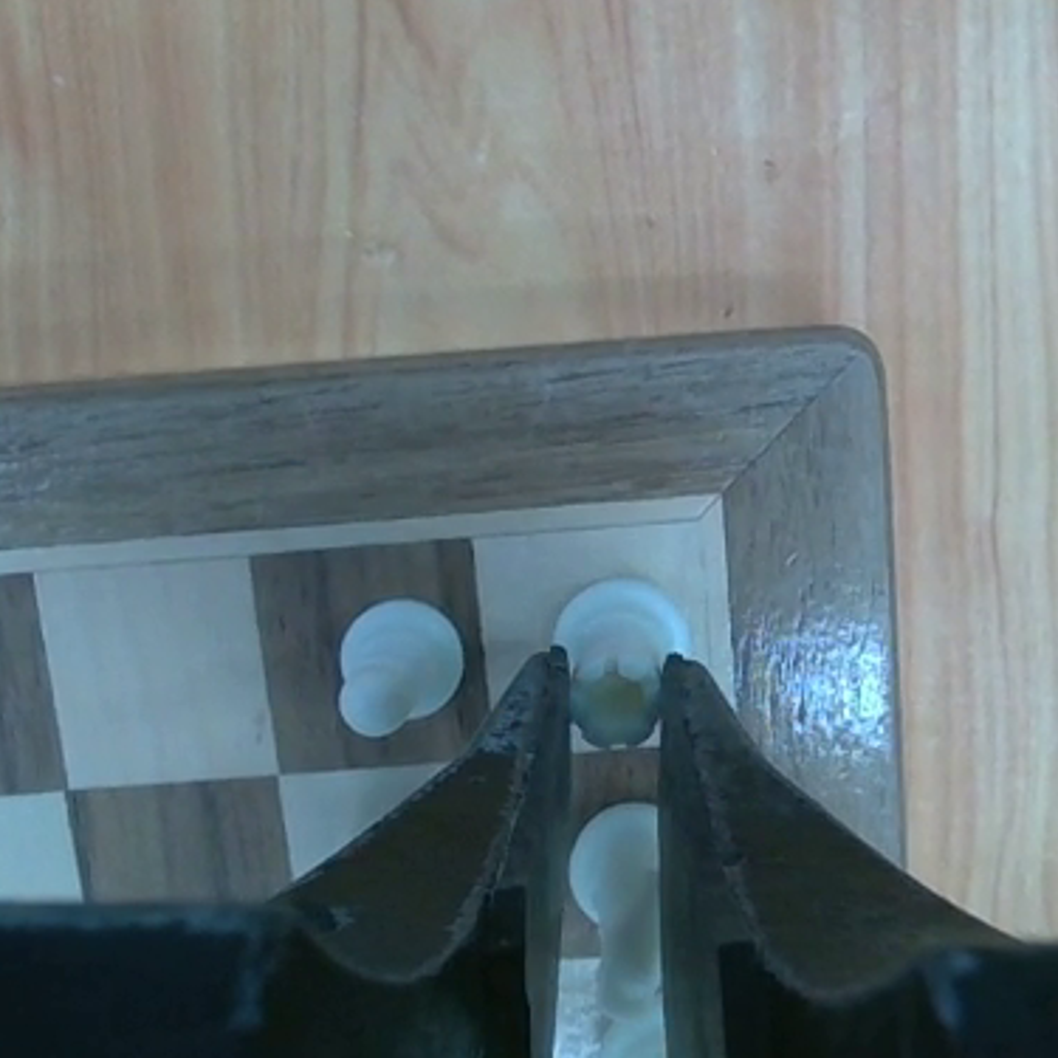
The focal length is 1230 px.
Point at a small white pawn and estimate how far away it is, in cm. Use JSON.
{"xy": [402, 653], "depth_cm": 16.0}
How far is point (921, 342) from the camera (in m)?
0.181
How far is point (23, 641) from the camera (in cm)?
16.3
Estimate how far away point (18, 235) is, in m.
0.179
